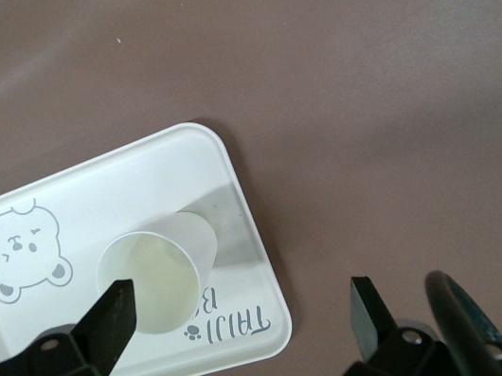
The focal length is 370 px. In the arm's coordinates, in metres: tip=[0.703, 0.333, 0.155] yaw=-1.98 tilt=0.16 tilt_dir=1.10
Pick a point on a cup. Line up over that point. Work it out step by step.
Cup: pixel (168, 257)
Where the gripper would land: (281, 199)
Offset right in the image ≈ -0.103 m
Offset up in the image ≈ -0.054 m
Image right, in the arm's axes = (cos(yaw), sin(yaw)) = (cos(-1.98), sin(-1.98)) = (-0.398, -0.917)
Image up, in the arm's axes = (-sin(yaw), cos(yaw)) = (0.917, -0.398)
Move = offset right · image right + offset up · image up = -0.103 · (-0.398, -0.917) + (-0.054) · (0.917, -0.398) = (-0.009, 0.116) m
Target = tip + move = (0.703, 0.333) + (-0.009, 0.116) = (0.694, 0.449) m
Distance to move = √((-0.009)² + 0.116²) = 0.116 m
Lined up already (within 0.02 m)? 0.116 ≥ 0.02, so no
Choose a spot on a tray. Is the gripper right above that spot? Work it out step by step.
Tray: pixel (57, 222)
Where the gripper would land: (281, 199)
Offset right in the image ≈ -0.215 m
Offset up in the image ≈ -0.027 m
Image right, in the arm's axes = (cos(yaw), sin(yaw)) = (cos(-1.98), sin(-1.98)) = (-0.398, -0.917)
Image up, in the arm's axes = (-sin(yaw), cos(yaw)) = (0.917, -0.398)
Move = offset right · image right + offset up · image up = -0.215 · (-0.398, -0.917) + (-0.027) · (0.917, -0.398) = (0.061, 0.208) m
Target = tip + move = (0.703, 0.333) + (0.061, 0.208) = (0.764, 0.541) m
Distance to move = √(0.061² + 0.208²) = 0.217 m
Lined up (within 0.02 m)? 0.217 ≥ 0.02, so no
